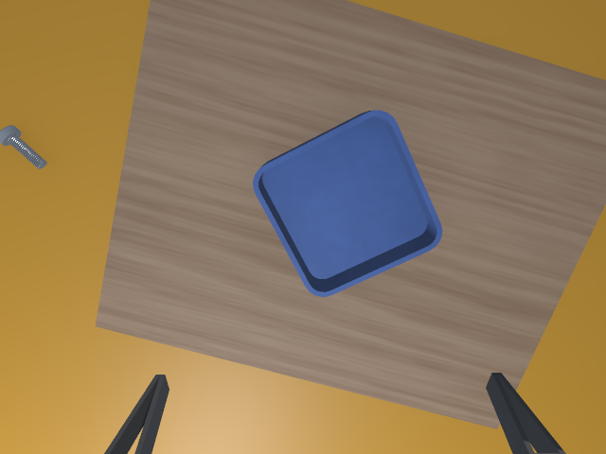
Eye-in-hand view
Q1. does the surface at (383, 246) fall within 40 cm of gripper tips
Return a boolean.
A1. True

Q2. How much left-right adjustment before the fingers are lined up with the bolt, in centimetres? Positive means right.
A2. -20.8

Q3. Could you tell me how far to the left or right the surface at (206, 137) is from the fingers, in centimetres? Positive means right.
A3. -7.6

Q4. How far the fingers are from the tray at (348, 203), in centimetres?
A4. 18.8

